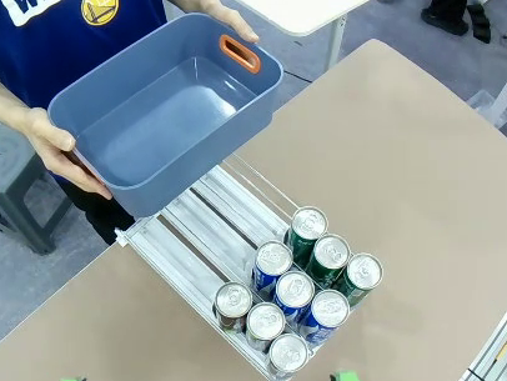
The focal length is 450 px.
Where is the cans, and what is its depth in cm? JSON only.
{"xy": [295, 290], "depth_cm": 59.1}
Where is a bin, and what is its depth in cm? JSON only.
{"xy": [166, 115], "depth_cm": 64.2}
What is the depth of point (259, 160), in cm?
83.2
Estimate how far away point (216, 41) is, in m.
0.621
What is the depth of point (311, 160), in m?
0.827
